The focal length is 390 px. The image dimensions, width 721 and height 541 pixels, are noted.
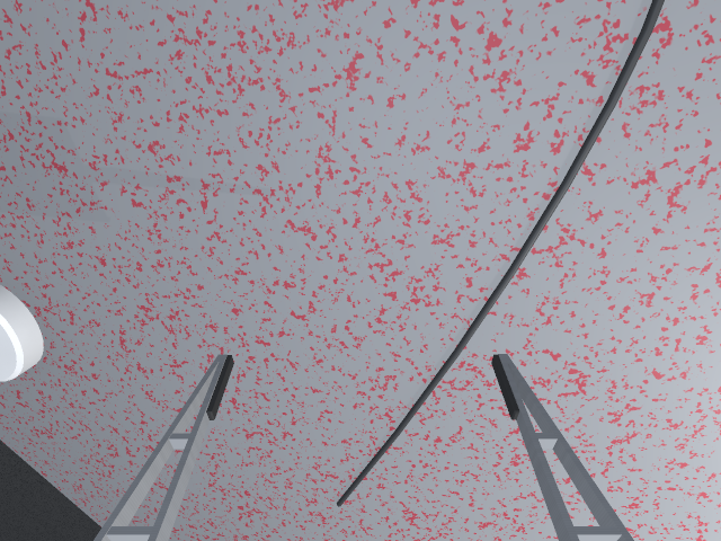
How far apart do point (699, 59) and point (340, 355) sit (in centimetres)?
23.9

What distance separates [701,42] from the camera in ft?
0.54

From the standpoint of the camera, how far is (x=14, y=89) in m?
0.23

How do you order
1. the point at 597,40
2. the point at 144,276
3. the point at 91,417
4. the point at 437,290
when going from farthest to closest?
1. the point at 91,417
2. the point at 144,276
3. the point at 437,290
4. the point at 597,40

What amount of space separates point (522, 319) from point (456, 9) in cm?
16.5

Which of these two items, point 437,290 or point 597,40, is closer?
point 597,40

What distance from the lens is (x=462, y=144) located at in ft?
0.65

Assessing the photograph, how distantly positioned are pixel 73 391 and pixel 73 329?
0.229 ft

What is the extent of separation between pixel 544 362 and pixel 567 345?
17 millimetres

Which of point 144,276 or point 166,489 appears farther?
point 166,489

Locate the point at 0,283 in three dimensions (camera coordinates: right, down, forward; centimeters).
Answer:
(-27.8, 1.0, 30.3)

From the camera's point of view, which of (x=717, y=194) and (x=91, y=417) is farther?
(x=91, y=417)

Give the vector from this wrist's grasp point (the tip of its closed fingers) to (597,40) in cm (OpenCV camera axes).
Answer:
(10.3, -12.9, 4.4)

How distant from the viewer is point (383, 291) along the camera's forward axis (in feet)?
0.79

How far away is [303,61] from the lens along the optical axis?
0.648 ft

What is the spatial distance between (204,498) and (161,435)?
3.10 inches

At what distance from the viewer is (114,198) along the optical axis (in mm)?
252

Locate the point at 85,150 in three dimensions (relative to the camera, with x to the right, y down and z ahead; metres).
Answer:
(-0.170, -0.074, 0.242)

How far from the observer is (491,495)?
0.962ft

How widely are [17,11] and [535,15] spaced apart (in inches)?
10.64

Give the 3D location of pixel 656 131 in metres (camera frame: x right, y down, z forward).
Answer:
(0.136, -0.064, 0.181)

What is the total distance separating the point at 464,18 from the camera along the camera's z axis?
0.582 feet

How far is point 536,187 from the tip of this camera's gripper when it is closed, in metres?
0.14

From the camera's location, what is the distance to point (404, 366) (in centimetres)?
26.1

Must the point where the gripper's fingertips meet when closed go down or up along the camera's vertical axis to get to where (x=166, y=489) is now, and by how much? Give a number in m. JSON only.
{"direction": "down", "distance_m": 0.179}

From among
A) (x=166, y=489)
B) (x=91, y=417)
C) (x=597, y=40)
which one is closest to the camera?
(x=597, y=40)

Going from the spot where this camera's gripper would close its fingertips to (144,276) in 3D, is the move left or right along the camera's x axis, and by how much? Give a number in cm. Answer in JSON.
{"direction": "left", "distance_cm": 15.1}
